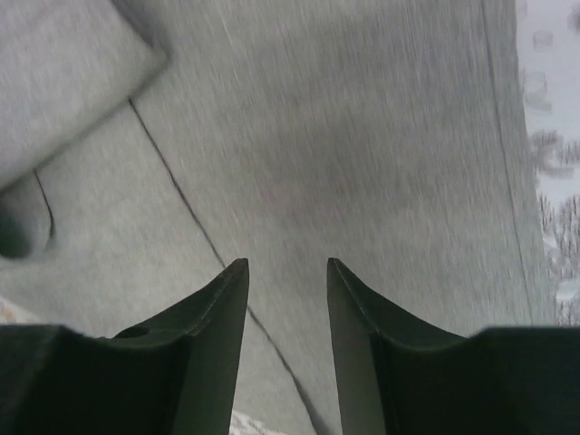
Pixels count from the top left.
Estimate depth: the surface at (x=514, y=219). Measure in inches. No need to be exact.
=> 6
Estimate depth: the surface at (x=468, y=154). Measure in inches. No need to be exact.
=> 6
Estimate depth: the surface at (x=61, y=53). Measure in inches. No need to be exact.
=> 7
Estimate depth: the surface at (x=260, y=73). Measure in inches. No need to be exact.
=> 6
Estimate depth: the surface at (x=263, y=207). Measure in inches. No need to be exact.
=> 7
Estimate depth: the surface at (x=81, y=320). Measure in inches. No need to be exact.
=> 11
